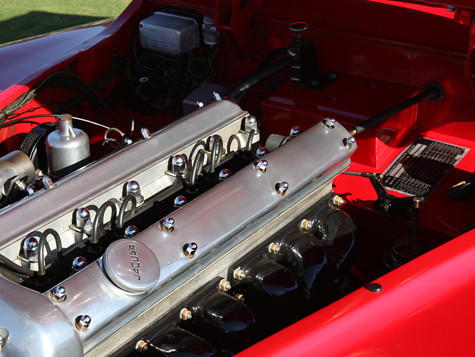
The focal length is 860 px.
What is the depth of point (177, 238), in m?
1.306
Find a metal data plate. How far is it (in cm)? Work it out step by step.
Location: (422, 166)
Edges: (385, 186), (466, 148)
Apparent size = sqrt((466 - 385)**2 + (186 - 148)**2) = 89 px
Physical size ~ 17.4 cm
Distance = focal length * physical size / apparent size = 860 * 17.4 / 89 = 168.1 cm
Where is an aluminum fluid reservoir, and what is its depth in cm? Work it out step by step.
Location: (67, 148)
Edges: (63, 175), (70, 115)
Apparent size = sqrt((70 - 63)**2 + (175 - 115)**2) = 60 px
Physical size ~ 10.8 cm
Distance = focal length * physical size / apparent size = 860 * 10.8 / 60 = 154.8 cm
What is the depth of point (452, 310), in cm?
132.2
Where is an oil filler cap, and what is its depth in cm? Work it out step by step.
Location: (131, 266)
Edges: (107, 248), (156, 282)
Apparent size = sqrt((156 - 107)**2 + (282 - 248)**2) = 60 px
Physical size ~ 8.7 cm
Distance = focal length * physical size / apparent size = 860 * 8.7 / 60 = 124.7 cm
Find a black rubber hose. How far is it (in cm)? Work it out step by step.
Location: (405, 105)
Edges: (350, 133), (442, 86)
Apparent size = sqrt((442 - 350)**2 + (133 - 86)**2) = 103 px
Physical size ~ 20.0 cm
Distance = focal length * physical size / apparent size = 860 * 20.0 / 103 = 167.0 cm
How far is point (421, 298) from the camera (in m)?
1.292
